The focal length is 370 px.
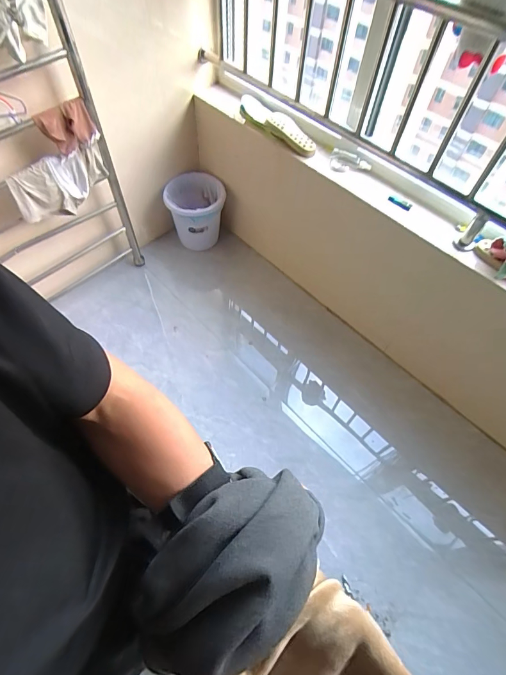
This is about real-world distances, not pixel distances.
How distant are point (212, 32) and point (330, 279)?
105.0cm

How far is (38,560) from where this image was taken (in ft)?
0.76

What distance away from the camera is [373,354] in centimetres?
157.4

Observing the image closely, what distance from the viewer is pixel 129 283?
166.3cm

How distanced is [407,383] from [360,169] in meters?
0.83

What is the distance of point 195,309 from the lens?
5.541 ft

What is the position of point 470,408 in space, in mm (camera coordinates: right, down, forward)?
(790, 259, 1381)

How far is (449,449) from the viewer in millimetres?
1481

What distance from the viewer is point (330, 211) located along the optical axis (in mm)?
1378

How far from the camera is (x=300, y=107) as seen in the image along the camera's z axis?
1.27 metres

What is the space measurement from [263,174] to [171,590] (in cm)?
149.7

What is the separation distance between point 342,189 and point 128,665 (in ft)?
4.28

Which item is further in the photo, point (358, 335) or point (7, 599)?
point (358, 335)

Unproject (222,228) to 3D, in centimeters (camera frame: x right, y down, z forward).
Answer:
(-16.1, -55.5, 189.3)

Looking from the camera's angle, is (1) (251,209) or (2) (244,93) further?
(1) (251,209)

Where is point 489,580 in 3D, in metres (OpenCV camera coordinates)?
(0.736, 0.762, 1.173)

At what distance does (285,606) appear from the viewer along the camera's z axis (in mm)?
287

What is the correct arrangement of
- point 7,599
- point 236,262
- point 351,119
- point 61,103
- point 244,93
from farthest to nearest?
point 236,262 → point 244,93 → point 351,119 → point 61,103 → point 7,599

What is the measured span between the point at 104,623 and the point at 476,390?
4.526 feet

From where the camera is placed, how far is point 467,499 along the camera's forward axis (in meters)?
1.46

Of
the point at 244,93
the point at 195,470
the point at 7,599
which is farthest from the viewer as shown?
the point at 244,93

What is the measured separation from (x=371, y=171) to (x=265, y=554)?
1.24 meters

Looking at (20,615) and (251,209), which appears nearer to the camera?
(20,615)
